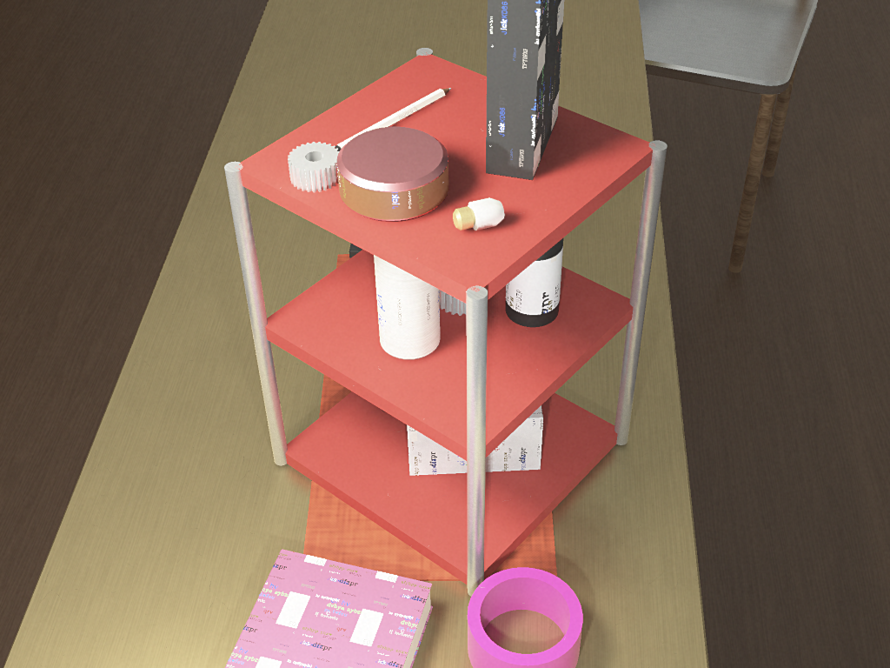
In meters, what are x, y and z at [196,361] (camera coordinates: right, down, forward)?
(-0.274, 0.030, 1.288)

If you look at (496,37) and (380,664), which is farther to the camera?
(380,664)

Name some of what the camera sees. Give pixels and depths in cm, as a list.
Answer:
- can [393, 174]: 86.6 cm

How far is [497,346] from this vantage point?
3.363 feet

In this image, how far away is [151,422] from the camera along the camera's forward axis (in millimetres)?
1221

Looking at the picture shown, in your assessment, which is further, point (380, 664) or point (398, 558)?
point (398, 558)

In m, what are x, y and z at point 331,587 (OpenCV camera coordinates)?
(-0.099, 0.222, 1.023)

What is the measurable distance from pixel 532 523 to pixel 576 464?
0.277 ft

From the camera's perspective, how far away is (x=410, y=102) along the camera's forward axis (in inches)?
39.63

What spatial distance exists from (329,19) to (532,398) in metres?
1.08

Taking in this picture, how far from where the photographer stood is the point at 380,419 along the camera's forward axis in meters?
1.19

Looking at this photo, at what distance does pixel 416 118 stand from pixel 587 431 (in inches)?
14.90

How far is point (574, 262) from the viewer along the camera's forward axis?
4.615 ft

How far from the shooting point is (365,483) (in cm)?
113.2

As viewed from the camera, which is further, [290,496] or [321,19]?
[321,19]

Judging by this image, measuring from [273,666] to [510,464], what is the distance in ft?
1.00

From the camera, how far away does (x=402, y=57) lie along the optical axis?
5.829ft

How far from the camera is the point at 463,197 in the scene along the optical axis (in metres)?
0.90
